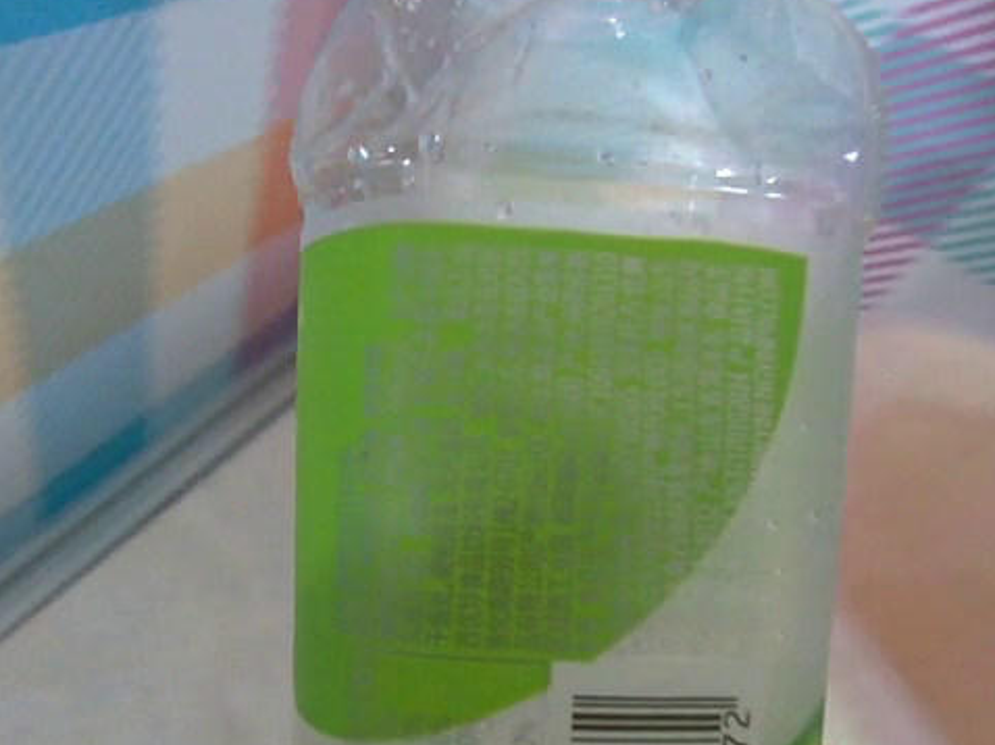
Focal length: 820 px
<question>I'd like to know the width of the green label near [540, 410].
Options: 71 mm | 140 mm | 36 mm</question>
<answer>36 mm</answer>
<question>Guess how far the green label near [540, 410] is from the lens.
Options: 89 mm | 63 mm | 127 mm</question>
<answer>63 mm</answer>
